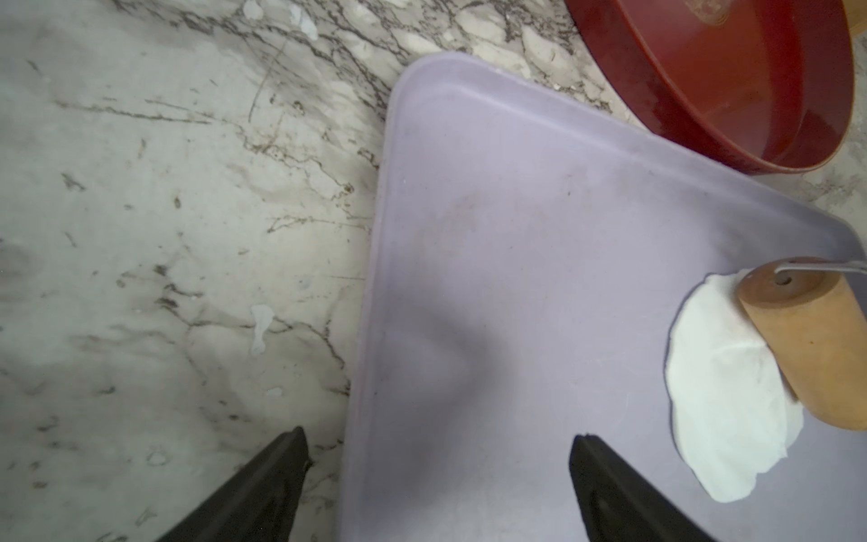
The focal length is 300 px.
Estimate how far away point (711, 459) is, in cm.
15.9
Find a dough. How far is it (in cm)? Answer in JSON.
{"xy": [736, 411], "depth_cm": 16.8}
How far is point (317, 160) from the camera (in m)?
0.117
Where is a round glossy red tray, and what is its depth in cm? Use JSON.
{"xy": [733, 76], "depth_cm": 22.3}
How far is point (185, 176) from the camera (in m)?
0.102
